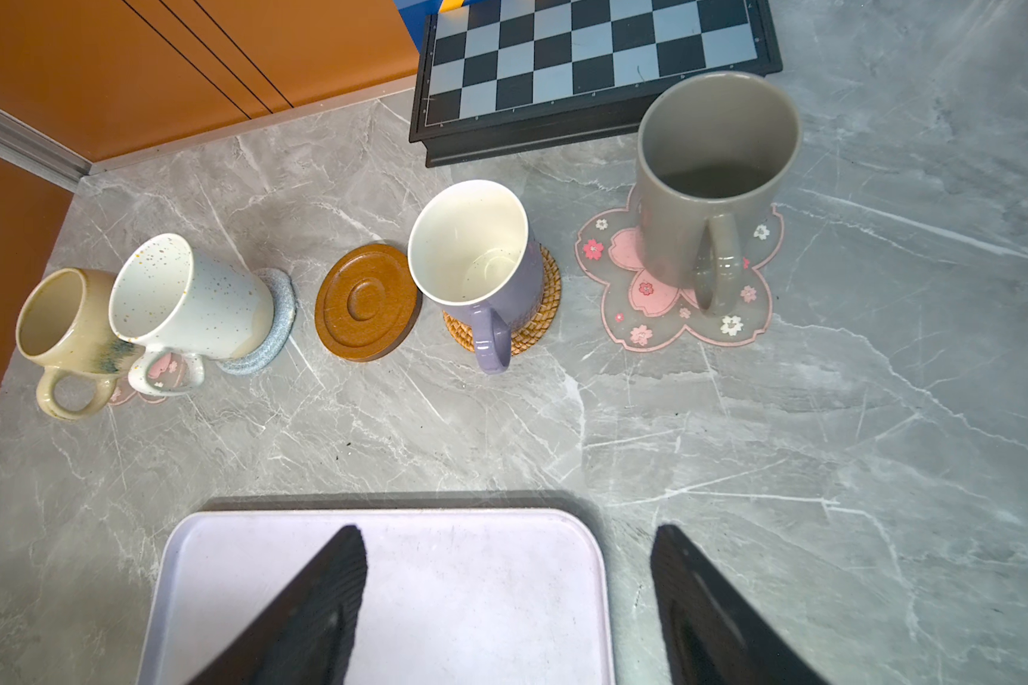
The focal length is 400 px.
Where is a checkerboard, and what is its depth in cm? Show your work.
Position in the image: (586, 40)
Opposite edges: (419, 81), (765, 1)
Apparent size = √((765 - 419)² + (81 - 1)²) = 355 px
Physical size ≈ 31.2 cm
Distance = focal length · physical size / apparent size = 400 · 31.2 / 355 = 35.2 cm
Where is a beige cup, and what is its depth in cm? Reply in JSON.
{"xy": [65, 355], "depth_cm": 36.5}
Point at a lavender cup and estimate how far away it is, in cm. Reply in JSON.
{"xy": [474, 251], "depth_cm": 33.7}
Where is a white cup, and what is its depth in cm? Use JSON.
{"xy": [188, 306], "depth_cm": 32.2}
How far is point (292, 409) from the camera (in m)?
0.378
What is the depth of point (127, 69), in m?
0.503
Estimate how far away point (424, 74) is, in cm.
41.2
